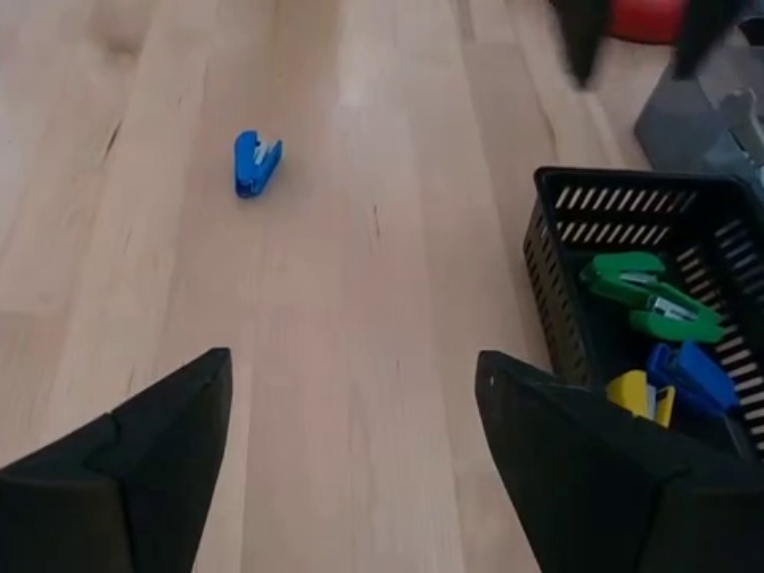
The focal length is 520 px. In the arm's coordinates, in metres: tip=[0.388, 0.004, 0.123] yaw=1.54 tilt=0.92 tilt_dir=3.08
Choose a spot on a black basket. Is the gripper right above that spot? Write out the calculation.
Black basket: pixel (689, 217)
Spot straight below the gripper: (323, 493)
Error right in the picture ~ 0.198 m
Error up in the picture ~ 0.135 m
Picture right, in the arm's axes = (cos(yaw), sin(yaw)) = (cos(1.54), sin(1.54)) = (0.031, 1.000)
Picture up, in the arm's axes = (-sin(yaw), cos(yaw)) = (-1.000, 0.031)
Move = error right * picture right + error up * picture up = 0.198 * (0.031, 1.000) + 0.135 * (-1.000, 0.031) = (-0.129, 0.202) m
New position = tip + move = (0.388, 0.004) + (-0.129, 0.202) = (0.259, 0.206) m
Distance to move = sqrt((-0.129)**2 + 0.202**2) = 0.240 m
Lined up (within 0.02 m)? 0.240 >= 0.02, so no
